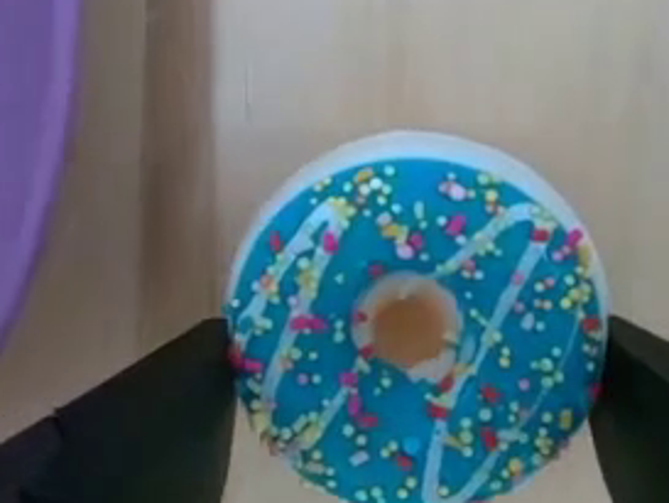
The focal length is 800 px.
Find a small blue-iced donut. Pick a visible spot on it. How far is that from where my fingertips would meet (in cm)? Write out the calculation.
Where the fingertips would meet: pixel (417, 359), depth ≈ 11.0 cm
Small blue-iced donut: pixel (417, 305), depth ≈ 9.3 cm
Forward = object depth − fingertip depth = 9.3 − 11.0 = -1.7 cm
Right of the fingertips ≈ -0.1 cm
Down from the fingertips ≈ -0.9 cm
Straight-line distance = √(forward² + right² + down²) = √((-1.7)² + (-0.1)² + (-0.9)²) = 1.9 cm
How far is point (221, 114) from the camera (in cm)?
11.5
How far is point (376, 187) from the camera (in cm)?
8.9
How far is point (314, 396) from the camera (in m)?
0.095
